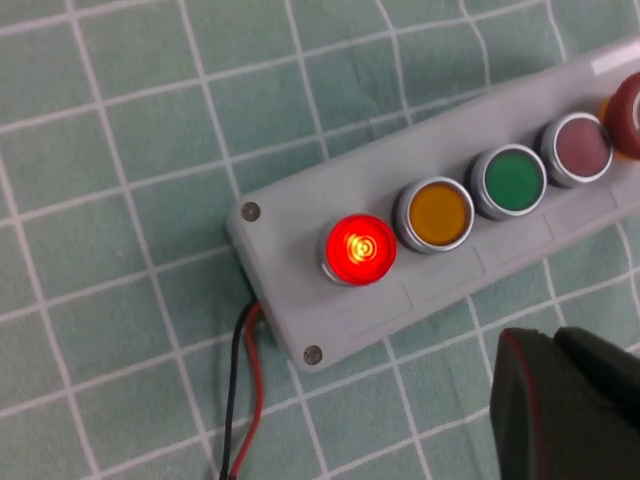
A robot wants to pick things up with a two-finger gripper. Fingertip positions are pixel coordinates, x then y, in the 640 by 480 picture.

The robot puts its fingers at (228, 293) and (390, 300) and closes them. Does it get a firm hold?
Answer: No

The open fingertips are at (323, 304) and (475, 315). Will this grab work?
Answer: No

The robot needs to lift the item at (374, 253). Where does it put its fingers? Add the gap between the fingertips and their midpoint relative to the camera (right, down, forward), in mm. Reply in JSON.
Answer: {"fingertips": [[333, 190], [366, 315]], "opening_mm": 47, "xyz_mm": [13, 2, 221]}

